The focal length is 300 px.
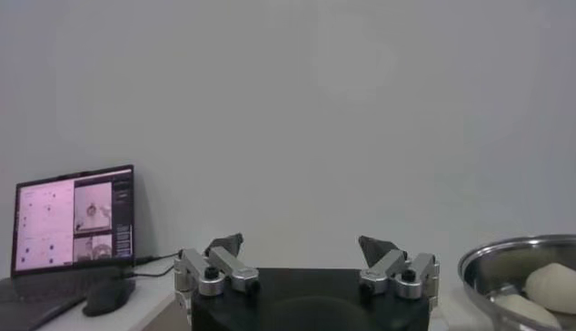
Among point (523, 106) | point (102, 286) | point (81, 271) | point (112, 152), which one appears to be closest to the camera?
point (102, 286)

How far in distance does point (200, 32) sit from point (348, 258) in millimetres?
645

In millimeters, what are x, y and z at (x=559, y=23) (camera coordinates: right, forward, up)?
(545, 594, 286)

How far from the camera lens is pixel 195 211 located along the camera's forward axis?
744 millimetres

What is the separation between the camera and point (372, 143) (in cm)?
66.9

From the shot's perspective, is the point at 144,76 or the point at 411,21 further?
the point at 144,76

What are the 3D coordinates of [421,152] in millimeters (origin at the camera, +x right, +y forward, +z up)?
(292, 651, 28)

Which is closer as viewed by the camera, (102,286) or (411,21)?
(102,286)

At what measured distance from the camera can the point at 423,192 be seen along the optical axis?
2.141 feet

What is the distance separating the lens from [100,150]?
78.4 cm

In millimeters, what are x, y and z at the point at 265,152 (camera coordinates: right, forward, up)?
(-52, 710, 30)

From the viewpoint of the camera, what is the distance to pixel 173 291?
546 millimetres

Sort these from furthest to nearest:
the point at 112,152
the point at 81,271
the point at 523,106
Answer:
1. the point at 112,152
2. the point at 81,271
3. the point at 523,106

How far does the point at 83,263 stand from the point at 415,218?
0.795 m

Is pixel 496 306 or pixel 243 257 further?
pixel 243 257

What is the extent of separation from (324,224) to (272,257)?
0.150m

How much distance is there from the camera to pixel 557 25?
0.595m

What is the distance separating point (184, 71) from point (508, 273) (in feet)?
2.555

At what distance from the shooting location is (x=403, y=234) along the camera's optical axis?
26.05 inches

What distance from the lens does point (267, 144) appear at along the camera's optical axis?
0.709 metres

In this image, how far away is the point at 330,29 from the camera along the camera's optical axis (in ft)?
2.218

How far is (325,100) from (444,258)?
440 millimetres

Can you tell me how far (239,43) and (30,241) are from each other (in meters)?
0.732
